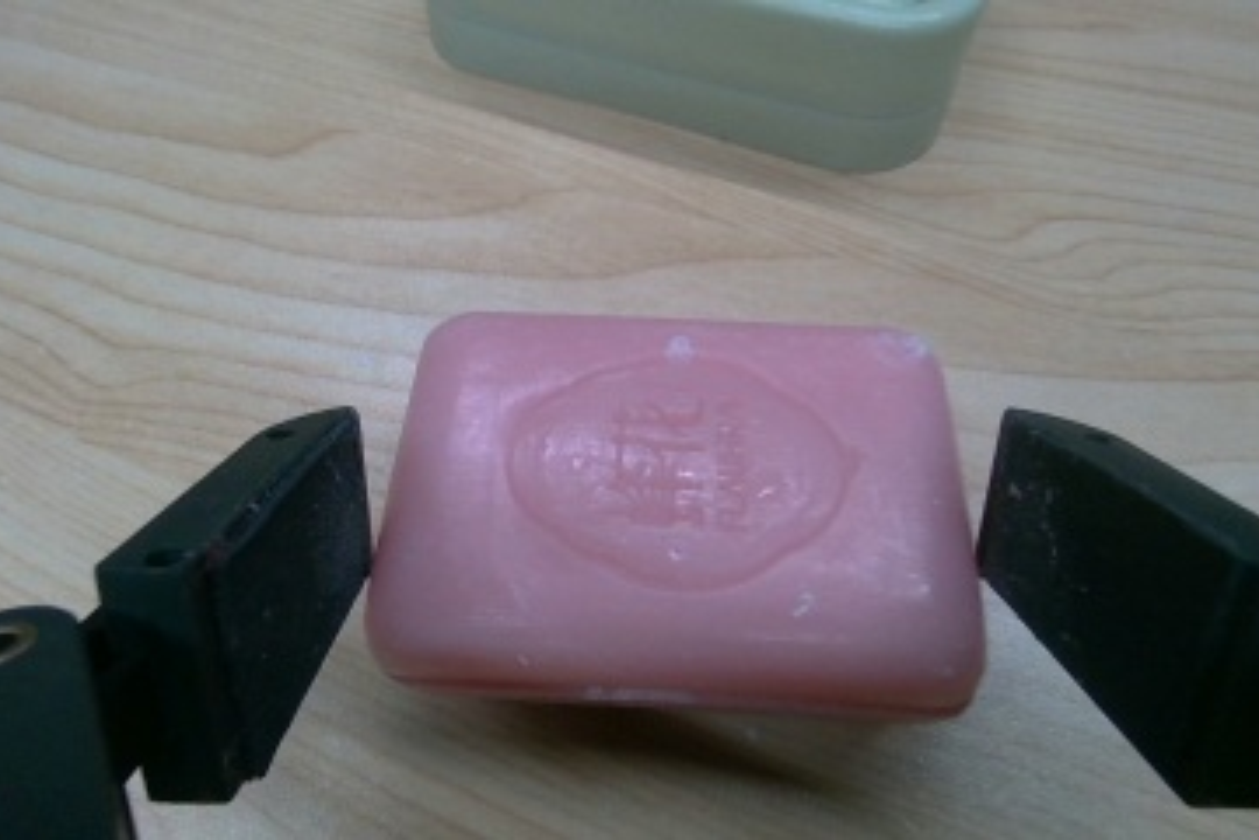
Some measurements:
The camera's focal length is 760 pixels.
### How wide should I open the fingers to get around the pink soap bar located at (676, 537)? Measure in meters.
0.065 meters.

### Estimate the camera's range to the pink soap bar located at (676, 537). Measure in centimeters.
8.7 centimeters.

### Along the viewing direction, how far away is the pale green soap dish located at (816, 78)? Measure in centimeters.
14.8 centimeters.

